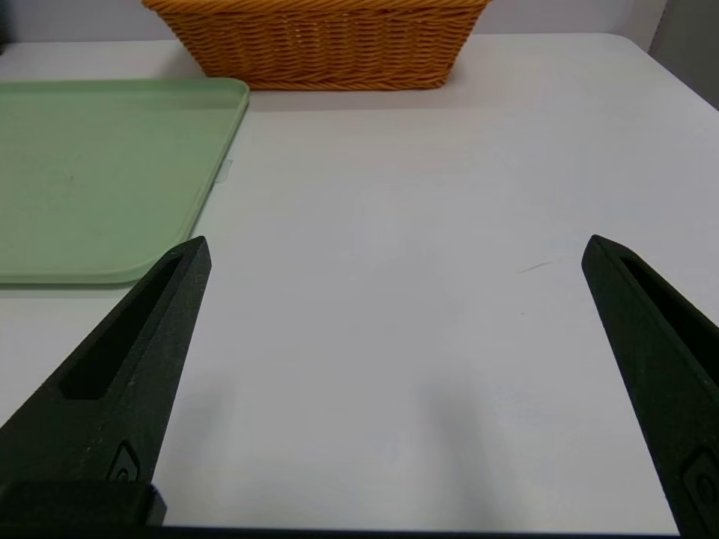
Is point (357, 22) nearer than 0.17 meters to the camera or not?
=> No.
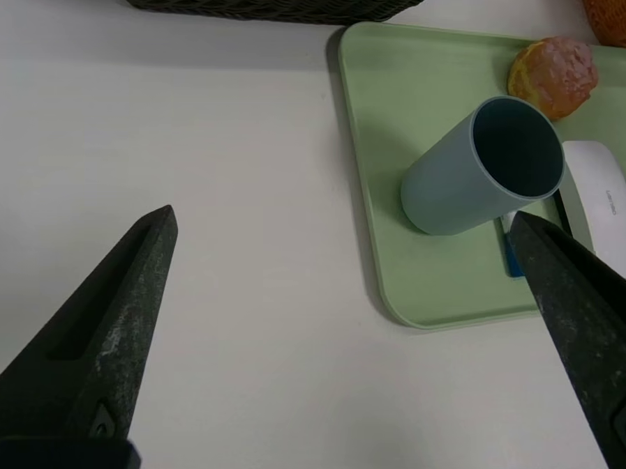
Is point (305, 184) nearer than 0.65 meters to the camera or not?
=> Yes.
